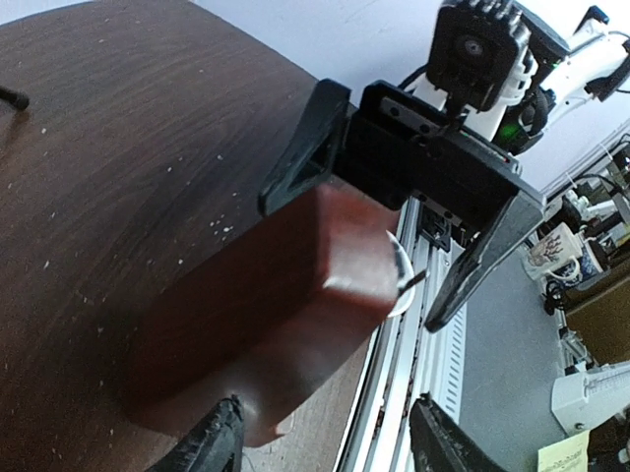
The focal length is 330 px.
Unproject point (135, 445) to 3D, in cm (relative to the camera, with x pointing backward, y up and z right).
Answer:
(-17.0, -13.5, -12.7)

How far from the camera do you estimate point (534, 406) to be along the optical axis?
430 millimetres

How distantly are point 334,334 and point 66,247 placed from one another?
244 mm

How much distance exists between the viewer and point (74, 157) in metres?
0.252

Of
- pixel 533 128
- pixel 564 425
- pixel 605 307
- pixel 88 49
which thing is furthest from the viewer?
pixel 605 307

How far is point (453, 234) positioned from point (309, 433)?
0.422 meters

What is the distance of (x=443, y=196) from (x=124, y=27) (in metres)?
0.568

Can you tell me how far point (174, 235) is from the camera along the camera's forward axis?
0.909 feet

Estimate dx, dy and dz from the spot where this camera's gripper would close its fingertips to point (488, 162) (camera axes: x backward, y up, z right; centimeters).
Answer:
(-5.5, 9.4, 8.1)

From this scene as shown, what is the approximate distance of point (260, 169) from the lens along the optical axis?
1.268 ft

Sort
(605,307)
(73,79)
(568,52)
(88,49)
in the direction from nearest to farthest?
(568,52), (73,79), (88,49), (605,307)

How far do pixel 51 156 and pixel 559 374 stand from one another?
0.895m

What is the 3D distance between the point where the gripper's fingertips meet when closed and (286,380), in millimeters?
22

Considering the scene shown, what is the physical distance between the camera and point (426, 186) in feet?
0.622

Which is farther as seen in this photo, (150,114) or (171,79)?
(171,79)

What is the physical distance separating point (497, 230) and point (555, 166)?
695 millimetres

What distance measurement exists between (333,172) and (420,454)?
0.569 feet

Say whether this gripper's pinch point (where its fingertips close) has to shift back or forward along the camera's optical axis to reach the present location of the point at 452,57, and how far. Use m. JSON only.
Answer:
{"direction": "forward", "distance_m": 0.023}

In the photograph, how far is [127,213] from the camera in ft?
0.851

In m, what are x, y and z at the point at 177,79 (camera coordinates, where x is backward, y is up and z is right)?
(-0.398, 0.236, -0.208)

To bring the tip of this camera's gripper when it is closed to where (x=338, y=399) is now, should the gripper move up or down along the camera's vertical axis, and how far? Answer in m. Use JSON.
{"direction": "down", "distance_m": 0.086}

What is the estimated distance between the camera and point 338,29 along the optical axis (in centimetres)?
60.7

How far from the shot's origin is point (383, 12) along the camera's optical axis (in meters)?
0.558

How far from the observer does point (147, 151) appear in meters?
0.306

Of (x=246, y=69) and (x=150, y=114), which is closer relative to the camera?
(x=150, y=114)

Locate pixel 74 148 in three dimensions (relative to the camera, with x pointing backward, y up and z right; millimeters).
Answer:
(-256, 97, -250)
